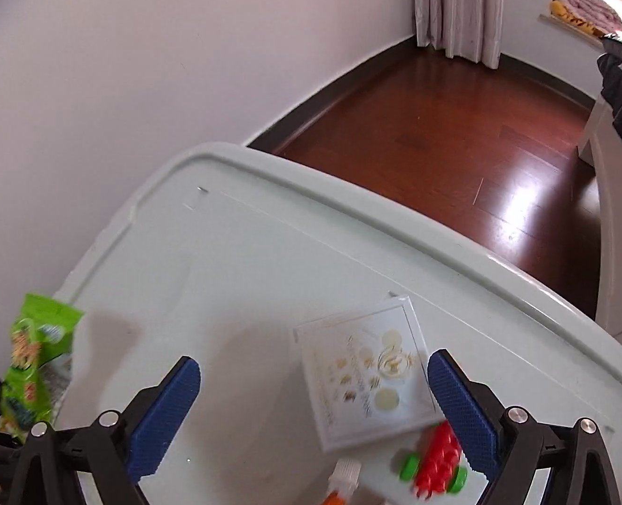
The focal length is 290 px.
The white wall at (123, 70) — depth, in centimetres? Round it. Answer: 40 cm or so.
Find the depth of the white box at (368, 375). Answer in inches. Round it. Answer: Its depth is about 5 in.
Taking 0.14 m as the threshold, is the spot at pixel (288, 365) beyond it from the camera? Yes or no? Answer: yes
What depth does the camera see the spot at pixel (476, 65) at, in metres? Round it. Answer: I'd say 1.14 m.
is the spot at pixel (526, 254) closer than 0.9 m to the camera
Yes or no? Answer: yes
